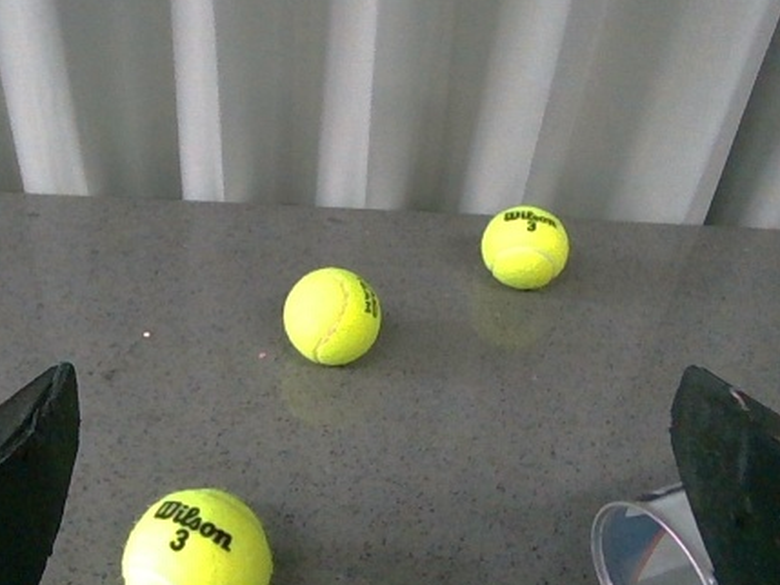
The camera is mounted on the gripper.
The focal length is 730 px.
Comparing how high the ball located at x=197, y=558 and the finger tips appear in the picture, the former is lower.
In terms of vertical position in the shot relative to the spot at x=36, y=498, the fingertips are further up.
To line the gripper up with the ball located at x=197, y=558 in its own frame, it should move 55 mm left and 206 mm down.
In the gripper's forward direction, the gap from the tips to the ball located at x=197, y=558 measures 126 mm.
